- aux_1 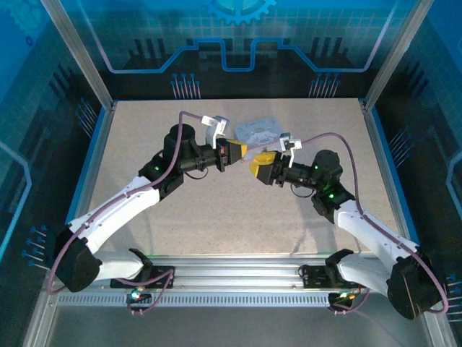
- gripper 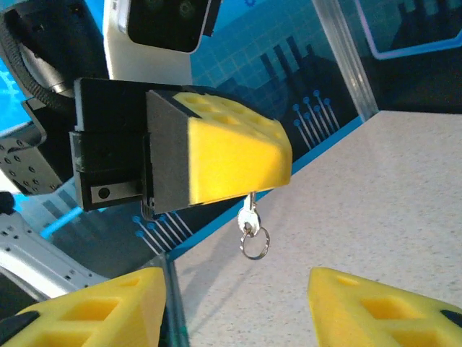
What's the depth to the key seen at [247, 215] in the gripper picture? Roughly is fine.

13 cm

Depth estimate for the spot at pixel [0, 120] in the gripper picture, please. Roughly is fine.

57 cm

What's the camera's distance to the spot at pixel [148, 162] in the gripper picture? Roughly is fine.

15 cm

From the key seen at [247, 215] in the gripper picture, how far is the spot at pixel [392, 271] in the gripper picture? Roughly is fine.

36 cm

